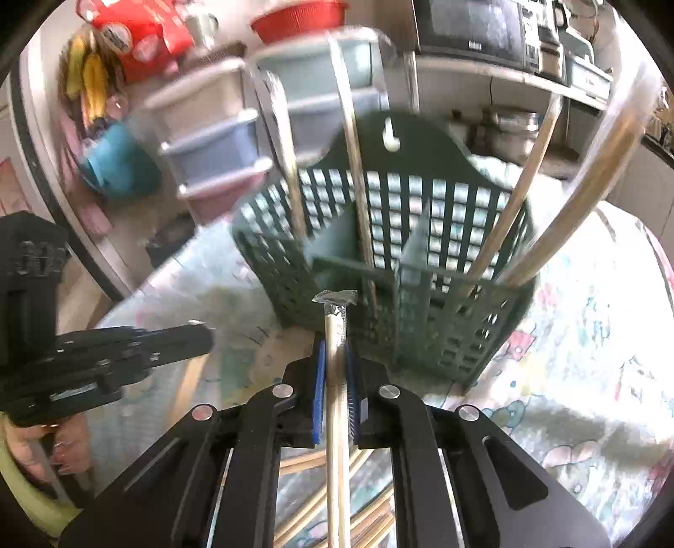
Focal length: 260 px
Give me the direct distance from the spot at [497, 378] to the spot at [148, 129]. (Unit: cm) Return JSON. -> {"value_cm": 97.5}
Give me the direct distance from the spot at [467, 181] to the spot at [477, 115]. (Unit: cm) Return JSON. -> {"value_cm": 109.7}
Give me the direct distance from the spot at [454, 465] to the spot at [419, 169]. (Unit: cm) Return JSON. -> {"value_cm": 15.1}
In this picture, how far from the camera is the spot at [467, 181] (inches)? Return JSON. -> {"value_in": 5.2}
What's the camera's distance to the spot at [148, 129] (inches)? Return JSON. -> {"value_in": 21.9}
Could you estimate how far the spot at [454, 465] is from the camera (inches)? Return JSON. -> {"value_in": 2.1}
